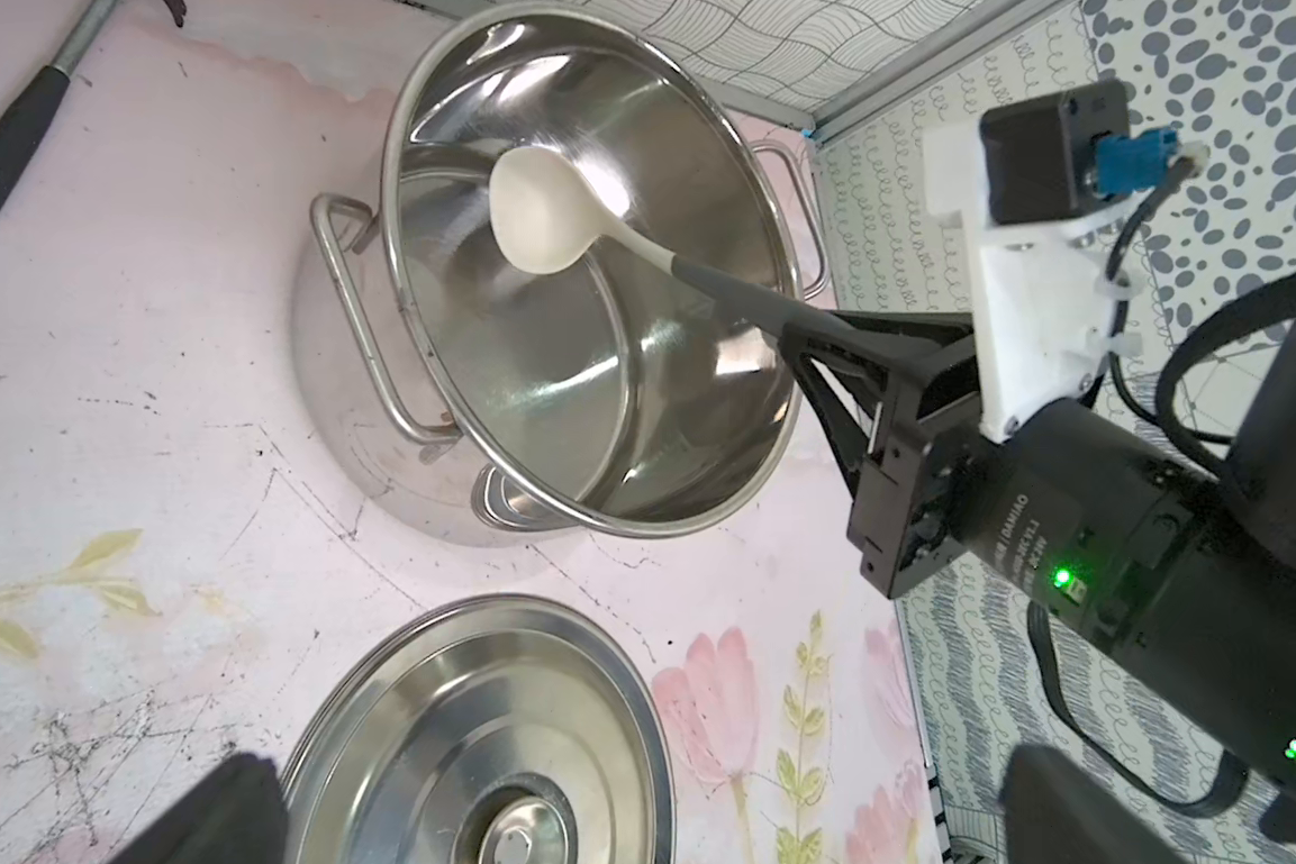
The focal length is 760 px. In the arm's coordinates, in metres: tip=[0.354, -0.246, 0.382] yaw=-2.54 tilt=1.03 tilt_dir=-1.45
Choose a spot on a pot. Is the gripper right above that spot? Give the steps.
Pot: at (554, 402)
Where the gripper would land: (179, 723)
Gap right in the picture ≈ 0.193 m
Gap up in the picture ≈ 0.191 m
Picture right, in the arm's axes = (cos(yaw), sin(yaw)) = (cos(-2.54), sin(-2.54)) = (-0.824, -0.566)
Picture up, in the arm's axes = (-sin(yaw), cos(yaw)) = (0.566, -0.824)
Move = gap right × picture right + gap up × picture up = 0.193 × (-0.824, -0.566) + 0.191 × (0.566, -0.824) = (-0.051, -0.267) m
Target = tip + move = (0.354, -0.246) + (-0.051, -0.267) = (0.303, -0.513) m
Length of the move = √((-0.051)² + (-0.267)²) = 0.272 m
Lined up (within 0.02 m)? 0.272 ≥ 0.02, so no
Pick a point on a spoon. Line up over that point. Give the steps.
Spoon: at (546, 210)
Where the gripper would land: (179, 723)
Gap right in the picture ≈ 0.135 m
Gap up in the picture ≈ 0.276 m
Picture right, in the arm's axes = (cos(yaw), sin(yaw)) = (cos(-2.54), sin(-2.54)) = (-0.824, -0.566)
Picture up, in the arm's axes = (-sin(yaw), cos(yaw)) = (0.566, -0.824)
Move = gap right × picture right + gap up × picture up = 0.135 × (-0.824, -0.566) + 0.276 × (0.566, -0.824) = (0.045, -0.304) m
Target = tip + move = (0.354, -0.246) + (0.045, -0.304) = (0.399, -0.550) m
Length of the move = √(0.045² + (-0.304)²) = 0.307 m
Lined up already (within 0.02 m)? 0.307 ≥ 0.02, so no
